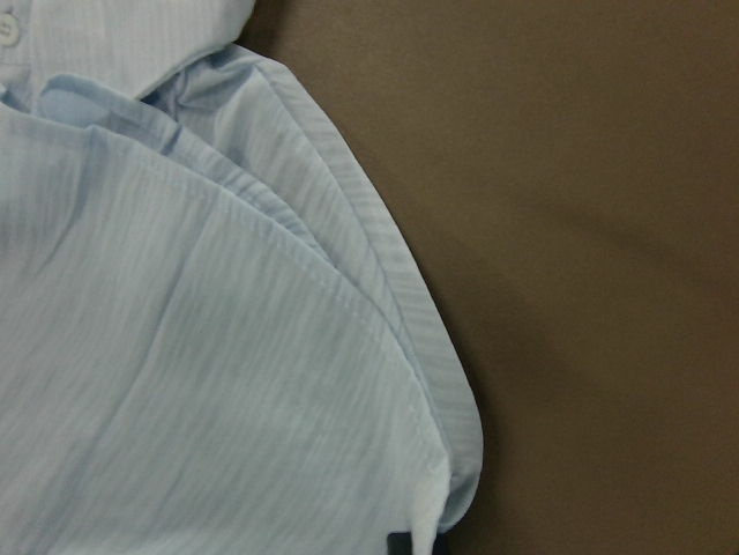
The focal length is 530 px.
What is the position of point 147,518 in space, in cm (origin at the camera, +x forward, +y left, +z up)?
(18.9, 7.9, -8.6)

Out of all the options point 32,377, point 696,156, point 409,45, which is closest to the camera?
point 696,156

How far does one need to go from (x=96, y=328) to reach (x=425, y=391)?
122mm

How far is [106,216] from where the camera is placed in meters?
0.193

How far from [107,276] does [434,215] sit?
11.9cm

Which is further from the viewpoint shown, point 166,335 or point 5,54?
point 5,54

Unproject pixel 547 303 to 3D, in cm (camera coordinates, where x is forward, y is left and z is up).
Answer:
(16.2, -5.4, -0.8)

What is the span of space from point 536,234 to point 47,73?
0.196m

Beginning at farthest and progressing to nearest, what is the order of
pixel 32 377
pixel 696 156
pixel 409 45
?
pixel 32 377 > pixel 409 45 > pixel 696 156

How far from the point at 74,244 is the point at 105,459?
7.9cm

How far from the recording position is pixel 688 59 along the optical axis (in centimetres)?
15.4

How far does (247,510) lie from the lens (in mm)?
180

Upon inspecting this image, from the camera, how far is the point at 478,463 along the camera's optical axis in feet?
0.521

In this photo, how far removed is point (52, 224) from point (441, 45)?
0.154 metres

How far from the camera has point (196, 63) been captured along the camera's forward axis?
0.184m

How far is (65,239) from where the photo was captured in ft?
0.651

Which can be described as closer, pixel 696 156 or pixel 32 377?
pixel 696 156

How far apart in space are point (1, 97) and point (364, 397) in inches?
7.32

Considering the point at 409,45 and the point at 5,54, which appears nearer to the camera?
the point at 409,45

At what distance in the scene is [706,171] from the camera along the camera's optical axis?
0.152 m

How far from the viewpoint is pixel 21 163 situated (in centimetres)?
19.7

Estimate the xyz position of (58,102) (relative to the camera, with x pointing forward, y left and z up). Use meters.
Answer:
(0.194, 0.114, 0.063)

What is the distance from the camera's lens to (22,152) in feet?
0.644
